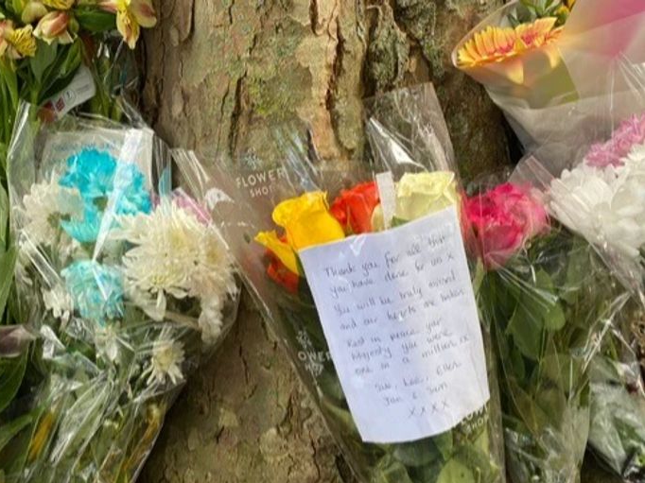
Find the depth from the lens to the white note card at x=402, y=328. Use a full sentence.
The white note card at x=402, y=328 lies at roughly 108.7 centimetres from the camera.
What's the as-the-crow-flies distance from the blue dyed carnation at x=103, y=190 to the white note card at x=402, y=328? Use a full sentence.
A string stretched from the blue dyed carnation at x=103, y=190 to the white note card at x=402, y=328 would measure 28.8 centimetres.
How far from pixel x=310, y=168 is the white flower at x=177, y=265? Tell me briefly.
Straight-line distance, the white flower at x=177, y=265 to pixel x=310, y=168: 14.4 centimetres.
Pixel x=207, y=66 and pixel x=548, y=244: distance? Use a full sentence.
distance from pixel x=207, y=66 to pixel x=548, y=244 is roughly 34.3 centimetres
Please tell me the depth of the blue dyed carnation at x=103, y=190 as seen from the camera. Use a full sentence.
From where the picture was taken, the blue dyed carnation at x=103, y=190 is about 117.0 centimetres away.
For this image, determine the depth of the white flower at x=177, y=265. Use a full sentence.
The z-distance from the camera to the white flower at x=177, y=265 is 111.3 centimetres.
